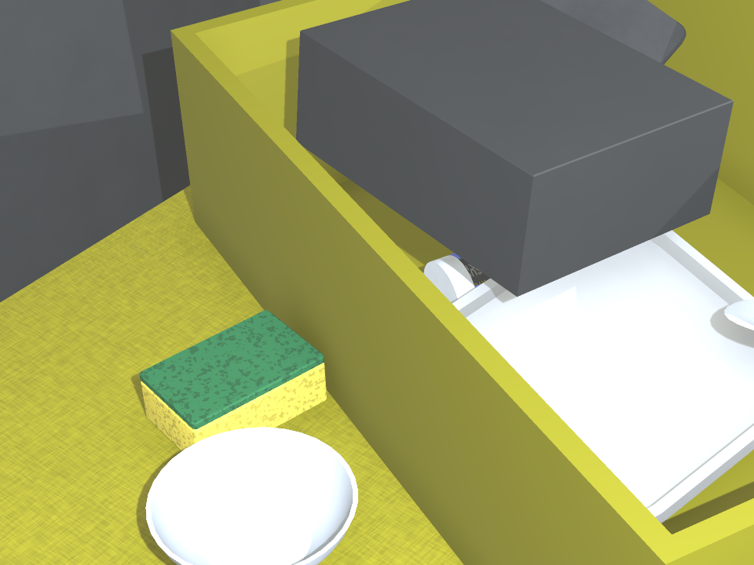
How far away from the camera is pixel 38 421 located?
3.482 feet

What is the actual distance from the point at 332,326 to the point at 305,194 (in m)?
0.092

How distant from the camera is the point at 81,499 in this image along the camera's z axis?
100.0cm

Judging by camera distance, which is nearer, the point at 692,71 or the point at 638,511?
the point at 638,511

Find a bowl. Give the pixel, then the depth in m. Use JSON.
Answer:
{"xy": [252, 500], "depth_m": 0.988}

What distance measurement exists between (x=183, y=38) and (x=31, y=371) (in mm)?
261

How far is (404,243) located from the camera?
120.5 centimetres

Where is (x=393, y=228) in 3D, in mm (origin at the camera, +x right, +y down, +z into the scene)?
(13, -42, 1222)

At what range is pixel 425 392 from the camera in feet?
2.994

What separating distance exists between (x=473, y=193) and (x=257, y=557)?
26.4cm

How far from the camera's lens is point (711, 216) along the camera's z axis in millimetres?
1220

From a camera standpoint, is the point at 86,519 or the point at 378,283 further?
the point at 86,519

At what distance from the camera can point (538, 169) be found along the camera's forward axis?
95.1 centimetres

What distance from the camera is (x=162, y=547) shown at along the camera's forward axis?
911mm

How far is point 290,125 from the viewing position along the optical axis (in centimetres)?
122.1

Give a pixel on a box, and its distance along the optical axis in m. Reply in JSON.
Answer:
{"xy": [510, 132], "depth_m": 0.988}

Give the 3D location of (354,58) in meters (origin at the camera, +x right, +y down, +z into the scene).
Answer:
(-0.015, -0.151, 1.061)

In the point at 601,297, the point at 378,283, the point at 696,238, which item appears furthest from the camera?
the point at 696,238

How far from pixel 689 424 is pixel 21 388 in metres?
0.455
